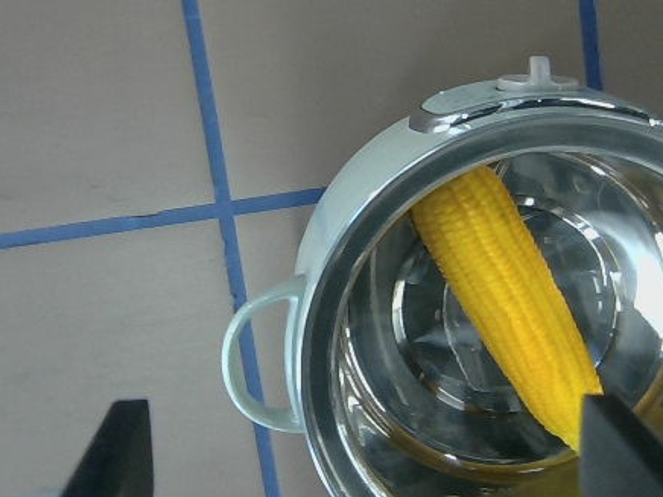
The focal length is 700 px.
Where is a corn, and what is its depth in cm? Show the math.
Location: (478, 240)
Endpoints: (479, 335), (557, 290)
Size in pixels = √((557 − 479)² + (335 − 290)²) = 90 px
Real size ≈ 4.6 cm
Depth = focal length × real size ÷ size in pixels = 700 × 4.6 ÷ 90 = 35.8 cm
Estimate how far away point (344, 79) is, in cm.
43.9
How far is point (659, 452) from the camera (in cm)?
12.0
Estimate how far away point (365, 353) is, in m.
0.41
